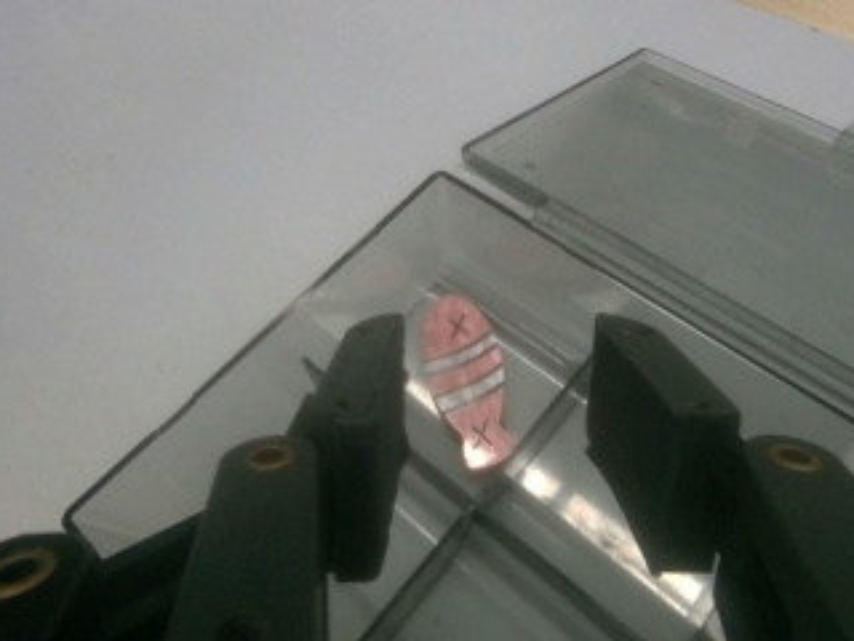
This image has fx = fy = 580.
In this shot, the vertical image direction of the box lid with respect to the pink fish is up.
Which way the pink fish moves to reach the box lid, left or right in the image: right.
